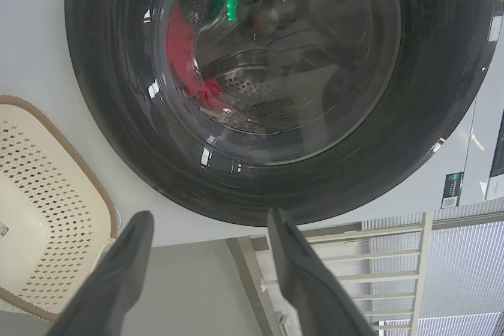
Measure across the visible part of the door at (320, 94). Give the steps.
True size ≈ 46.2 cm
Edges: (83, 94), (476, 94)
Size in pixels = 476 - 83 = 393 px
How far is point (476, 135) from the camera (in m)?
0.370
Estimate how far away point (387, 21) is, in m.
0.321
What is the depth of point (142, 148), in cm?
41.1
